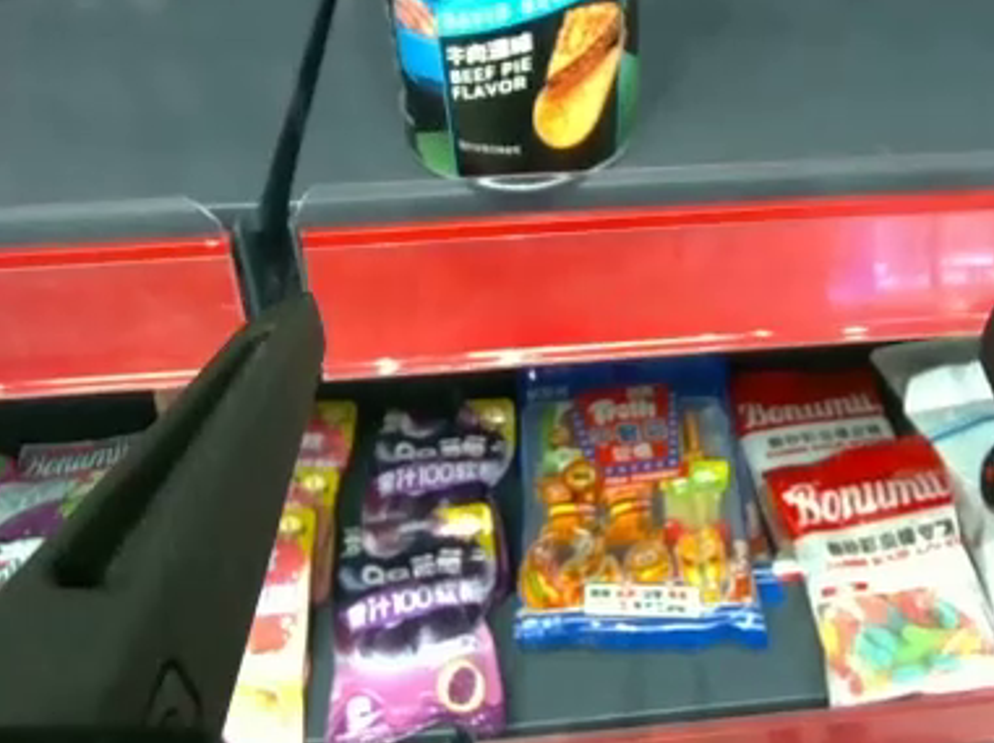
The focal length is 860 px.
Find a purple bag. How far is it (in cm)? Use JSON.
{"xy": [418, 572], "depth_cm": 57.8}
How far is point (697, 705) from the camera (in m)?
0.53
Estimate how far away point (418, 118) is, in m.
0.22
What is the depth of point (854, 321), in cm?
23.0
